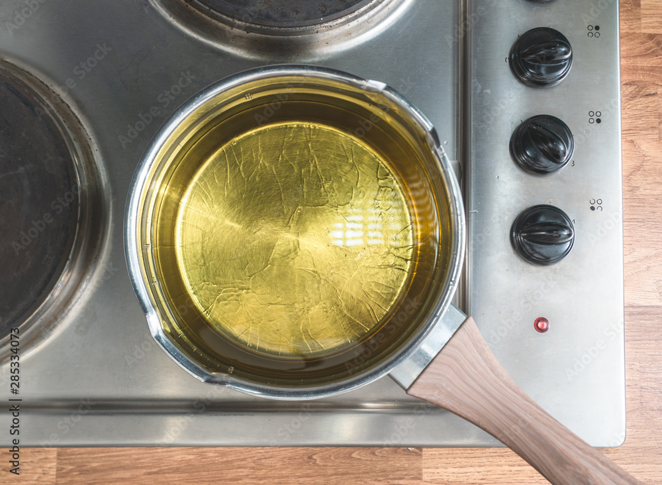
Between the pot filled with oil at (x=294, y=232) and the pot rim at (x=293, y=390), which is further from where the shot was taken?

The pot filled with oil.

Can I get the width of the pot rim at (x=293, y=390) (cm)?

16.4 centimetres.

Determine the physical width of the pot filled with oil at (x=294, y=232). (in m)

0.191 metres.

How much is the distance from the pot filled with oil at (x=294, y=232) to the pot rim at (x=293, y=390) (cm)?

9.2 centimetres.

